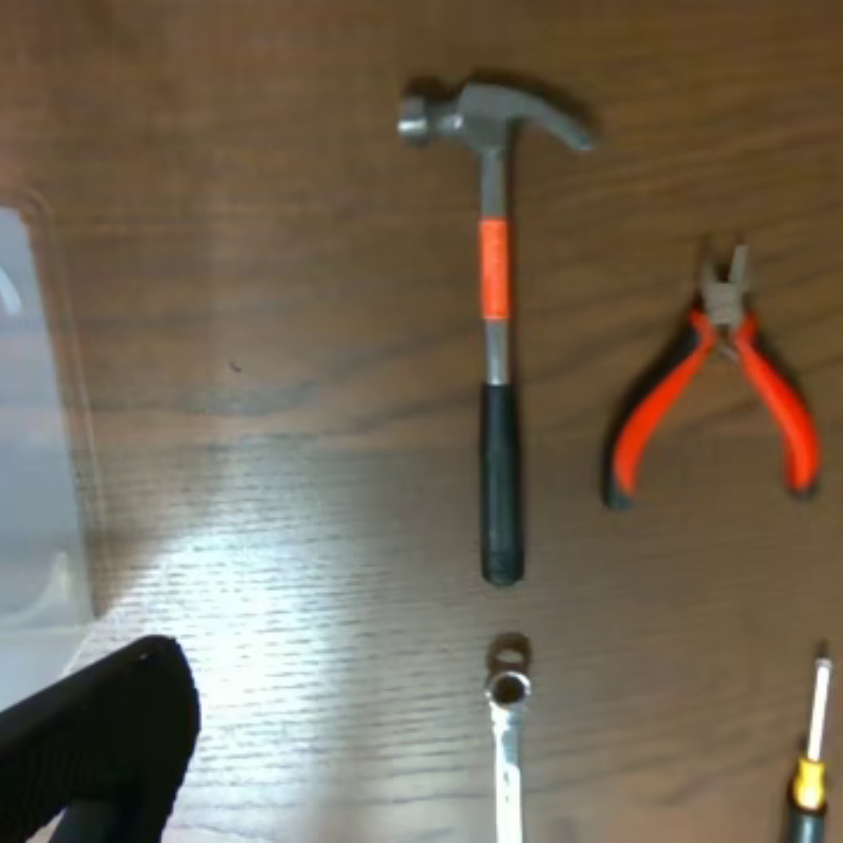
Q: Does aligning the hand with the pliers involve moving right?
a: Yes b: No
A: a
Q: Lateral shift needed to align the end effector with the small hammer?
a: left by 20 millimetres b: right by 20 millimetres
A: a
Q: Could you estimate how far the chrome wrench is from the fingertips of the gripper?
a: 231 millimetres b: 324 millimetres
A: a
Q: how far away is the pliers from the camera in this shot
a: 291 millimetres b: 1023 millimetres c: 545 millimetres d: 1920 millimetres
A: a
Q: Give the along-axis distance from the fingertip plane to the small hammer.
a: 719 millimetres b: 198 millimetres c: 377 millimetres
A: b
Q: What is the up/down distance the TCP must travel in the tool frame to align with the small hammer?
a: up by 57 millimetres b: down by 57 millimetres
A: a
